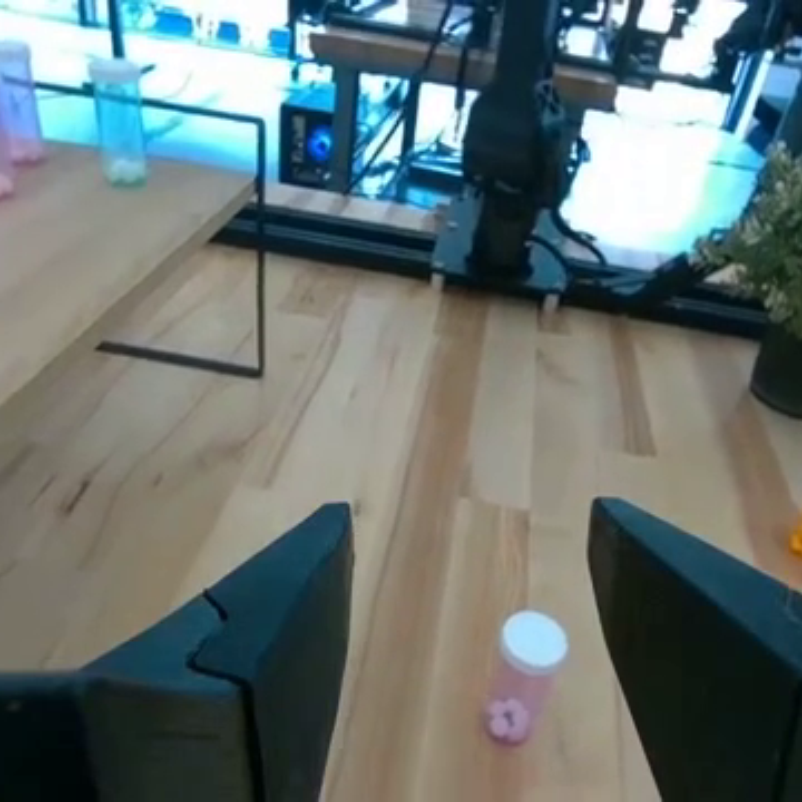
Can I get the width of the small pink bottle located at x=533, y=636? 0.022 m
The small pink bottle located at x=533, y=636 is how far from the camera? 0.289 m
